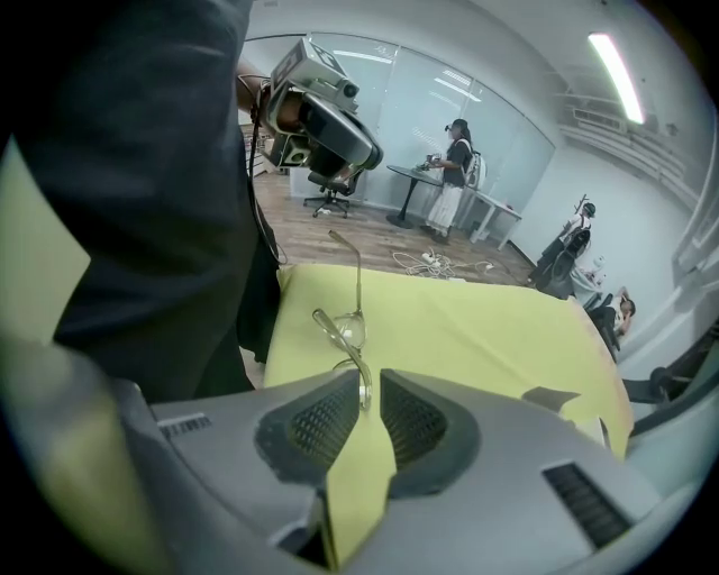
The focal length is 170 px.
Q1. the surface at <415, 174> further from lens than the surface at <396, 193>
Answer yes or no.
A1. No.

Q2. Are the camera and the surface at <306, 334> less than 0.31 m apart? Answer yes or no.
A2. Yes.

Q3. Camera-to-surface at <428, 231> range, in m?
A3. 2.3 m.

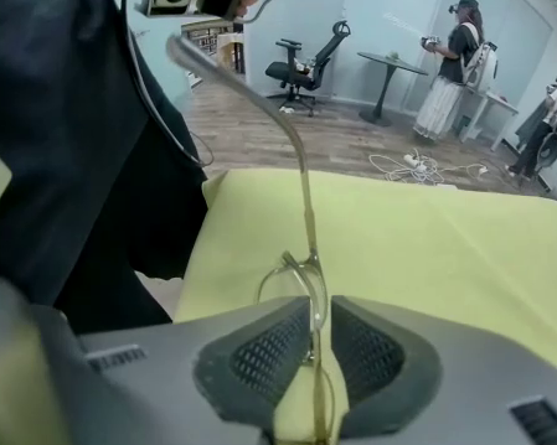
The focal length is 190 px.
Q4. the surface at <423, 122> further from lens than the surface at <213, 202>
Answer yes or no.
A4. Yes.

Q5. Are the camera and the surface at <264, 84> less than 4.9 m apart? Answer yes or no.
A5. Yes.

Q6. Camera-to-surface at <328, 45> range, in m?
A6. 1.3 m.

